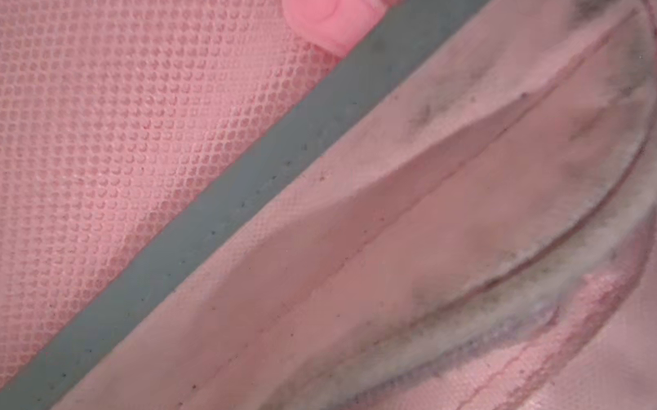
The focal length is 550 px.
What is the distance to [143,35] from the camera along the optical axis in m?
0.101

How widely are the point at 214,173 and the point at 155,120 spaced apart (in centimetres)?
1.5

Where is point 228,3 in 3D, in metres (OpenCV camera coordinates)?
(-0.019, -0.035, 0.100)

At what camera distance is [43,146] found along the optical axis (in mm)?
103

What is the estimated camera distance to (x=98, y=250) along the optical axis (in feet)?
0.346

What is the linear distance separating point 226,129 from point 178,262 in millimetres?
27

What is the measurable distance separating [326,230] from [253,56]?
34mm

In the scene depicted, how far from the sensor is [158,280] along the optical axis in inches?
4.20

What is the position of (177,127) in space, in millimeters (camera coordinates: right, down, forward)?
(-29, -14, 102)

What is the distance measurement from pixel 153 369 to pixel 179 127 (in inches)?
1.87

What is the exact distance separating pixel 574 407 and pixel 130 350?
0.298ft

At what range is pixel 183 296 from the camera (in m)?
0.108

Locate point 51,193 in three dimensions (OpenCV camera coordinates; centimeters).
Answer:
(-5.6, -0.2, 10.3)

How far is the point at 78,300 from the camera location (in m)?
0.107

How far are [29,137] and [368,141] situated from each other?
0.067 metres

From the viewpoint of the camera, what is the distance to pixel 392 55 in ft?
0.329

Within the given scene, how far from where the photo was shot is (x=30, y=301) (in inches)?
4.17

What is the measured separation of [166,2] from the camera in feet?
0.329
